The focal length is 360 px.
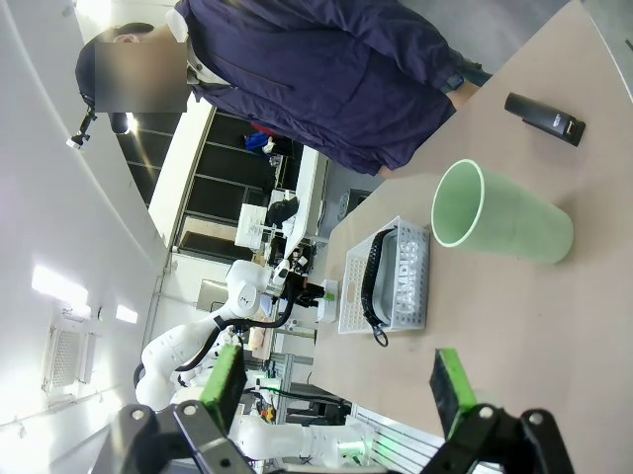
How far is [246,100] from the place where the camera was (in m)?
0.839

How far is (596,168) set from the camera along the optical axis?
307mm

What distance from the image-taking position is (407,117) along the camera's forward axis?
0.767 meters

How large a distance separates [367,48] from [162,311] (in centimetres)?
594.3

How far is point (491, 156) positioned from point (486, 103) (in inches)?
4.26

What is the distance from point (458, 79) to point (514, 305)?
0.461 m

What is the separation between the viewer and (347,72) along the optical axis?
0.707 meters

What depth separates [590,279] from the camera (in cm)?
30.7

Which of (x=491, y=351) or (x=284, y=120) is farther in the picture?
(x=284, y=120)

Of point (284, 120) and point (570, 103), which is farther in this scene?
point (284, 120)

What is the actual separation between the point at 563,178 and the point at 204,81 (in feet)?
2.691

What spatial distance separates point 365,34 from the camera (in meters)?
0.615

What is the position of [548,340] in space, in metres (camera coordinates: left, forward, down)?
(-0.289, 0.363, 0.112)

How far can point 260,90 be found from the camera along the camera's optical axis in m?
0.773

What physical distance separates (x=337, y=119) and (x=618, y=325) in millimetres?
696

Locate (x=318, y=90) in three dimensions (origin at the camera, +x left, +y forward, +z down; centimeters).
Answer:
(-1.8, 74.6, -34.8)

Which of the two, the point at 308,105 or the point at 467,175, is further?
the point at 308,105

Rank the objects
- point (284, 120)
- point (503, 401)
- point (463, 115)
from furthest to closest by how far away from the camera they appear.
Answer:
1. point (284, 120)
2. point (463, 115)
3. point (503, 401)

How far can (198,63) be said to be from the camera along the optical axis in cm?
76.1

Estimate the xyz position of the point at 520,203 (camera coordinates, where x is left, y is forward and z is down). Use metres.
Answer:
(-0.191, 0.289, -0.040)

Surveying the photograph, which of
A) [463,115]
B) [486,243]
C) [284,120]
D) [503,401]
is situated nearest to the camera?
[486,243]

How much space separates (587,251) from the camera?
31.7 cm

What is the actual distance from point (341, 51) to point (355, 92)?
96 mm
